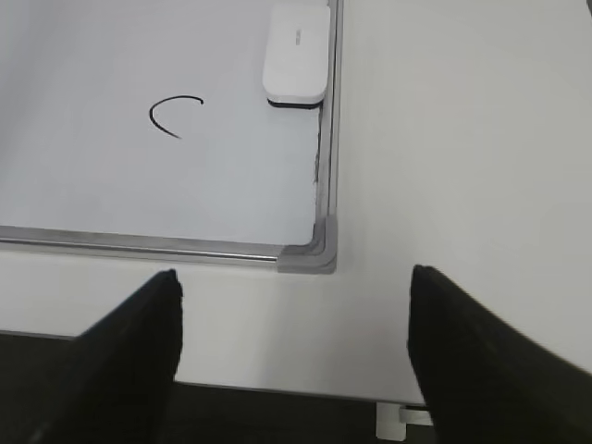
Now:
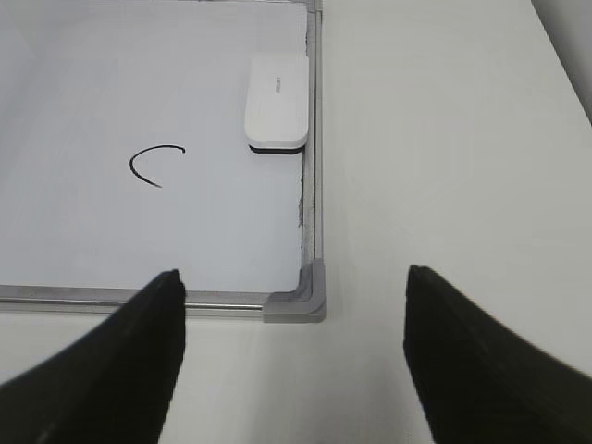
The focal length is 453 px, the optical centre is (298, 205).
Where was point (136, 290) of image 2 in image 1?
[156, 237]
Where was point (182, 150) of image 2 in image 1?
[201, 101]
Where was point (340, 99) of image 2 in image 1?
[360, 53]
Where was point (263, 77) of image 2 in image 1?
[282, 27]
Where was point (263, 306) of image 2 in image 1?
[277, 258]
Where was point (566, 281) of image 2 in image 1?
[574, 245]
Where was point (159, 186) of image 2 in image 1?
[177, 137]
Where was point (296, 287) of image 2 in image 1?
[309, 241]
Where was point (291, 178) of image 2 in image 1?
[308, 133]
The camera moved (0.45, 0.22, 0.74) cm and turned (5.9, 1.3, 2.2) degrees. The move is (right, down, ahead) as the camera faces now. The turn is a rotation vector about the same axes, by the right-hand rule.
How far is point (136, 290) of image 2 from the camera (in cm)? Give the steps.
Match in image 1: (156, 237)
Lens distortion: small
Corrected for the turn = (156, 237) rotated by (-5.9, -1.3, -2.2) degrees = (145, 291)
Parallax in x = 145 - 136 = 9 px, too small to triangulate
Depth by eye ~ 35.7 cm
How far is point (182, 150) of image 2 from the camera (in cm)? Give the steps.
Match in image 1: (201, 101)
Lens distortion: small
Corrected for the turn = (201, 101) rotated by (-5.9, -1.3, -2.2) degrees = (189, 153)
Parallax in x = 189 - 182 = 7 px, too small to triangulate
Depth by eye ~ 45.0 cm
